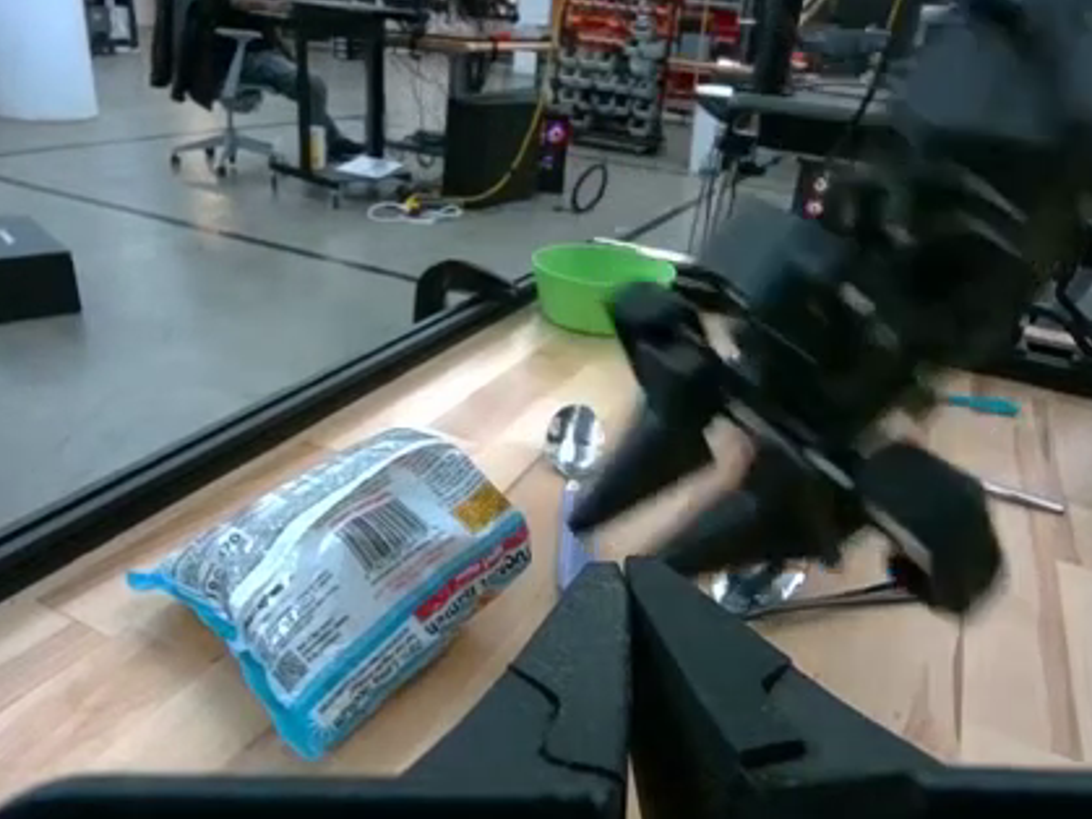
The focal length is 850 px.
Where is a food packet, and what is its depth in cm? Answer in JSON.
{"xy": [358, 609], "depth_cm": 29.2}
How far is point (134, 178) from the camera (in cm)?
442.7
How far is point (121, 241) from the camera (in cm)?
352.3
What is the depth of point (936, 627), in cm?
38.1
